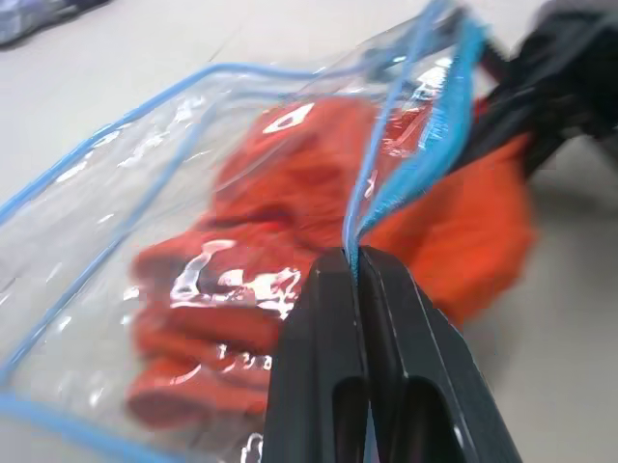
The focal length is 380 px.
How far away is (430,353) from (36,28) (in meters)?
0.599

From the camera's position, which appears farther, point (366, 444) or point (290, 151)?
point (290, 151)

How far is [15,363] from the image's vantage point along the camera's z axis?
16.7 centimetres

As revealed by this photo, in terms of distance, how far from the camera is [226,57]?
13.90 inches

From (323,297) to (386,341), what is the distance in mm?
14

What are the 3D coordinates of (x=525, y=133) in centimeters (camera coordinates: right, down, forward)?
(8.6, -4.0, 15.0)

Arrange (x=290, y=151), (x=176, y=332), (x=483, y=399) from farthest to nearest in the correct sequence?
(x=290, y=151) > (x=176, y=332) > (x=483, y=399)

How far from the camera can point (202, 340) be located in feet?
0.422

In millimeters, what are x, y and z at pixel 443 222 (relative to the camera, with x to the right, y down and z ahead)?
(45, -4, 126)

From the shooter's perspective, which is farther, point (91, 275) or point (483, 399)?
point (91, 275)

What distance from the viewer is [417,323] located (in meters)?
0.065

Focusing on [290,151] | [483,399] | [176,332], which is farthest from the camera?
[290,151]

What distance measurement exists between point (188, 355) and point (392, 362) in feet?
0.286

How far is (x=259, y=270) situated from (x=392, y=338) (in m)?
0.081

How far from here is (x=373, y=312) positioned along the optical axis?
7.1 cm

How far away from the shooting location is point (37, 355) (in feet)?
0.553

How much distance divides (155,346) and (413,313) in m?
0.101

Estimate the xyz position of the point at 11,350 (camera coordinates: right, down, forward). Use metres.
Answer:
(-0.136, 0.054, 0.172)

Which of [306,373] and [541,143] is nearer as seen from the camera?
[306,373]

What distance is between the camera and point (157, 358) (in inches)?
5.14

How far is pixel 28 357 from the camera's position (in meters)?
0.168

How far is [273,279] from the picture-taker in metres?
0.132

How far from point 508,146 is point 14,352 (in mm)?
230
